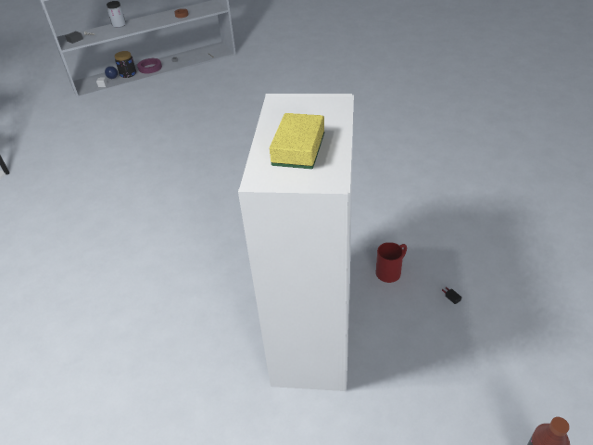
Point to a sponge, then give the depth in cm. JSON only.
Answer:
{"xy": [297, 141], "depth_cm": 87.1}

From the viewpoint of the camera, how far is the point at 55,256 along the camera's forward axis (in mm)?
1598

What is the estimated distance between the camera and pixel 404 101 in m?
2.152

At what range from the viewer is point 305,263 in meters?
0.938

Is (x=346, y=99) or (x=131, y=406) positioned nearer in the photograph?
(x=346, y=99)

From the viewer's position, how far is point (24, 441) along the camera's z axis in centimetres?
117.0

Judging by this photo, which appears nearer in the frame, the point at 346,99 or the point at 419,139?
the point at 346,99

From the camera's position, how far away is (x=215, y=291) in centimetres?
146.0

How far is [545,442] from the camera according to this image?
3.163ft

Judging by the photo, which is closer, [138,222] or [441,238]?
[441,238]

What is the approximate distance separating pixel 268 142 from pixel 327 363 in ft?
1.670

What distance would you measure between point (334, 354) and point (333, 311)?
0.145m

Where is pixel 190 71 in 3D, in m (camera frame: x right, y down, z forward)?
(-0.492, -0.699, 2.453)

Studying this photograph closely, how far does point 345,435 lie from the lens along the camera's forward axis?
3.744 feet

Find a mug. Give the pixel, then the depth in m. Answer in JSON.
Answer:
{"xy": [390, 267], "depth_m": 1.408}

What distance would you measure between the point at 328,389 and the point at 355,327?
0.189m

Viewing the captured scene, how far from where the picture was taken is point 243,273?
1.506m

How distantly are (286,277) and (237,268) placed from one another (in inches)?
22.57

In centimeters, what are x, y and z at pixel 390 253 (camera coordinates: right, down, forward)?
(26.1, 8.6, 146.6)
